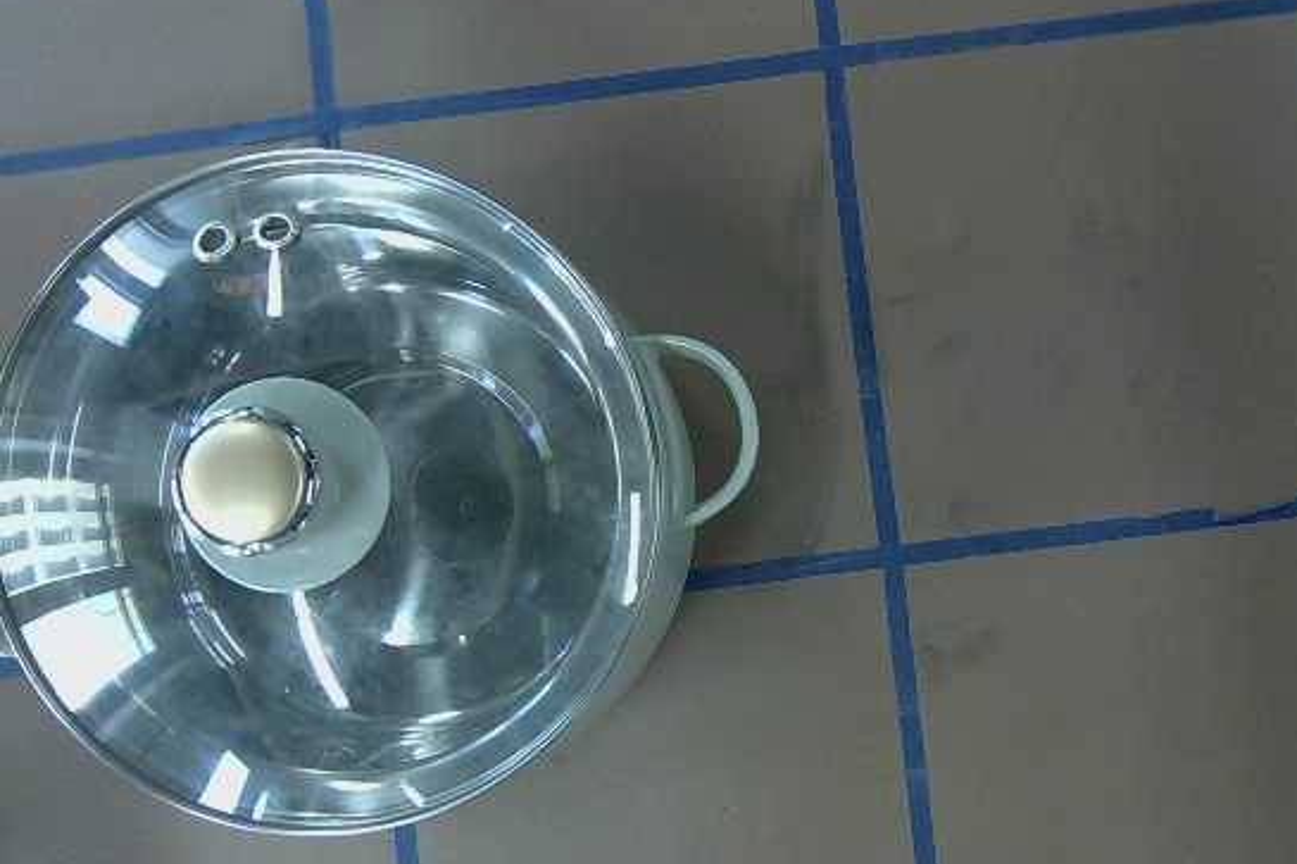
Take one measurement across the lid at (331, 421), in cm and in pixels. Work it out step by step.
True size: about 23.9 cm
Opposite edges: (331, 153), (331, 829)
Size in pixels = 829 - 153 = 676 px
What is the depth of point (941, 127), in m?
0.520
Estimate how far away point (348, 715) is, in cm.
46.6
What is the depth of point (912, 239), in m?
0.520
